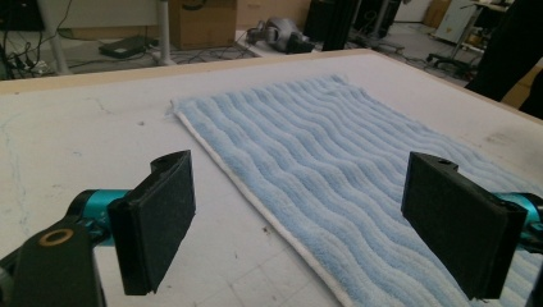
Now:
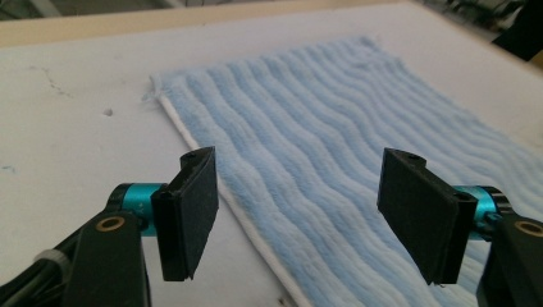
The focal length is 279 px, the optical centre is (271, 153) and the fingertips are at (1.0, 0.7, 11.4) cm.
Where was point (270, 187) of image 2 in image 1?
[257, 164]
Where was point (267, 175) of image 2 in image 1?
[255, 157]
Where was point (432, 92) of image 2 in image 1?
[389, 110]
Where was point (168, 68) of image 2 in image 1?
[183, 96]
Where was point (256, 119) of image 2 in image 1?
[248, 126]
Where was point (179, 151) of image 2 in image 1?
[191, 145]
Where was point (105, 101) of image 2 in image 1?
[139, 117]
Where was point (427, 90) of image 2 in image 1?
[384, 108]
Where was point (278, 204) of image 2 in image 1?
[263, 174]
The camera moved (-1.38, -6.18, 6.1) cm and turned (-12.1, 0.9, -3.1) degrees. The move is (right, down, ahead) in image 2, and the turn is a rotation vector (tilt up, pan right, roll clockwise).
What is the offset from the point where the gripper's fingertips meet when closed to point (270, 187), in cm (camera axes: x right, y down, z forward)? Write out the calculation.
In image 1: (257, 164)
Lens distortion: small
Without the rotation = (257, 164) rotated by (12.1, -0.9, 3.1) degrees = (253, 104)
Disparity in y = 104 - 187 = -83 px
Pixels from centre = 104 - 153 = -49 px
Depth = (focal length * move down - pixels from centre * move ahead) / disparity = (279 * (-6.18) - (-49) * 6.1) / (-83) = (-1724.22 - (-298.9)) / (-83) = -1425.32 / (-83) = 17.2 cm
Right of the camera = (x - centre x) * depth / focal length = (270 - 271) * 17.2 / 279 = -0.1 cm
Down from the camera = (y - centre y) * depth / focal length = (187 - 153) * 17.2 / 279 = 2.1 cm
From the fingertips = (right, down, depth) - fingertips = (-0.1, 2.1, 17.2) - (1.0, 0.7, 11.4) = (-1.1, 1.4, 5.8) cm
Between the fingers? no
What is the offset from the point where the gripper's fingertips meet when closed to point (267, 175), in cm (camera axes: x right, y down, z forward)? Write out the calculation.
In image 1: (255, 157)
Lens distortion: small
Without the rotation = (255, 157) rotated by (12.1, -0.9, 3.1) degrees = (252, 96)
Disparity in y = 96 - 175 = -79 px
Pixels from centre = 96 - 153 = -57 px
Depth = (focal length * move down - pixels from centre * move ahead) / disparity = (279 * (-6.18) - (-57) * 6.1) / (-79) = (-1724.22 - (-347.7)) / (-79) = -1376.52 / (-79) = 17.4 cm
Right of the camera = (x - centre x) * depth / focal length = (267 - 271) * 17.4 / 279 = -0.2 cm
Down from the camera = (y - centre y) * depth / focal length = (175 - 153) * 17.4 / 279 = 1.4 cm
From the fingertips = (right, down, depth) - fingertips = (-0.2, 1.4, 17.4) - (1.0, 0.7, 11.4) = (-1.2, 0.7, 6.0) cm
Between the fingers? no
